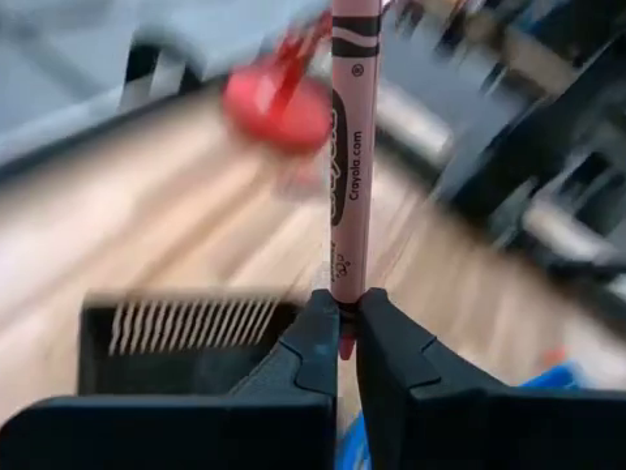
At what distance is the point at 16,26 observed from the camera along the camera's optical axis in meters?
1.768

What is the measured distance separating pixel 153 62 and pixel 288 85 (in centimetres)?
16.6

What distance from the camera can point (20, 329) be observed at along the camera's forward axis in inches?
10.97

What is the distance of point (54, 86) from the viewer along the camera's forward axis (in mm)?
1643

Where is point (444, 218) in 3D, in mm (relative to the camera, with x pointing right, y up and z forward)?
(179, 22, 582)

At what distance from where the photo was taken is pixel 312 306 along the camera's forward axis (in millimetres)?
94

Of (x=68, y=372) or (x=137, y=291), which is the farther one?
(x=137, y=291)

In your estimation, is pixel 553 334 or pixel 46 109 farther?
pixel 46 109

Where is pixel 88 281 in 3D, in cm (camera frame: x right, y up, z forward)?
(-17.3, -3.6, 31.9)

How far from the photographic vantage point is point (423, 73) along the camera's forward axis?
56.43 inches

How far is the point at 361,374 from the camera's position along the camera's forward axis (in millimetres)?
84

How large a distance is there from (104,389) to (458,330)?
347 mm

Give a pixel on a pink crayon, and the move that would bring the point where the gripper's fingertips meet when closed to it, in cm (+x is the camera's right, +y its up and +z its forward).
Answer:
(352, 145), offset (0.0, 3.7, -3.0)

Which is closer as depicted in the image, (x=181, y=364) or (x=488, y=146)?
(x=181, y=364)

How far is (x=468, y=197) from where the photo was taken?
59.1 centimetres

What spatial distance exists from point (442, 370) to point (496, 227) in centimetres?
58.1

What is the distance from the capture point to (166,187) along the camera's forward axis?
409 mm

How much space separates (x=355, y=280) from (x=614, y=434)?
61 millimetres
